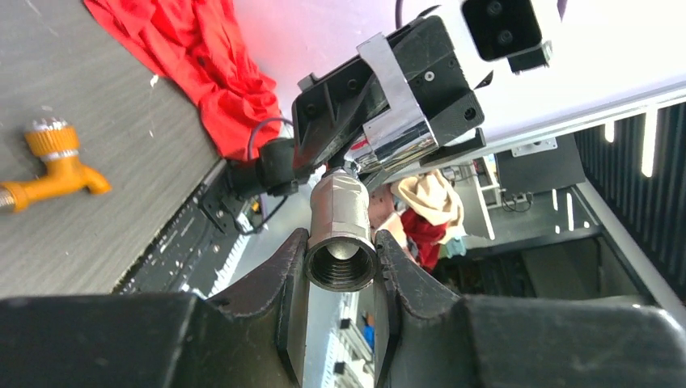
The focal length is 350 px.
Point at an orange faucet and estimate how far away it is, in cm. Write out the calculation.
Position in the image: (51, 137)
Opposite edges: (38, 120), (55, 196)
Span in the image = sqrt((55 - 38)^2 + (196 - 120)^2) = 78 px
Actual span ≈ 7.0 cm
Distance = focal length * actual span / span in the image = 350 * 7.0 / 78 = 31.4 cm
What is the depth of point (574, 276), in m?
4.279
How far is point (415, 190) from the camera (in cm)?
90.8
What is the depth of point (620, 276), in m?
3.856
